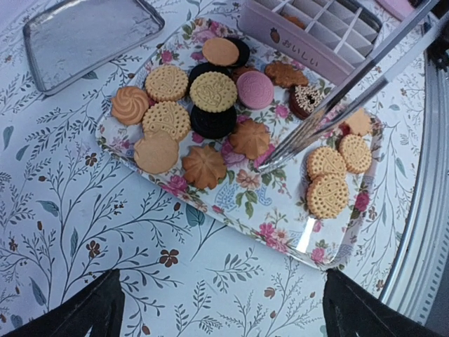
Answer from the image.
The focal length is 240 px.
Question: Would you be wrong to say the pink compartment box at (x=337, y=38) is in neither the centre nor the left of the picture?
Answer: no

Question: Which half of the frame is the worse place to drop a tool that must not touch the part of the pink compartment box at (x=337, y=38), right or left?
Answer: right

